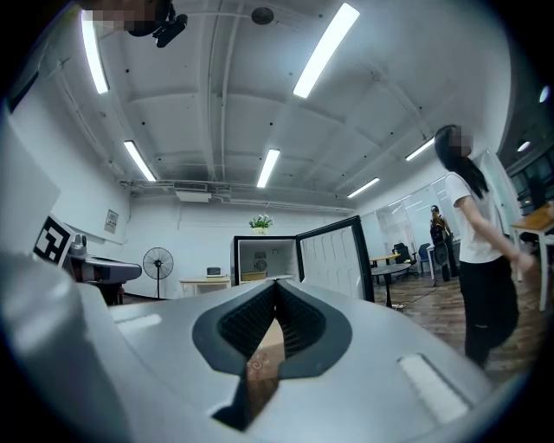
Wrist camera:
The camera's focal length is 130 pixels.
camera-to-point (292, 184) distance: 3.73 meters
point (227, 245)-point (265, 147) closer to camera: point (265, 147)
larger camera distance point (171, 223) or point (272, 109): point (171, 223)
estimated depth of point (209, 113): 1.46 meters
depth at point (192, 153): 2.08 meters
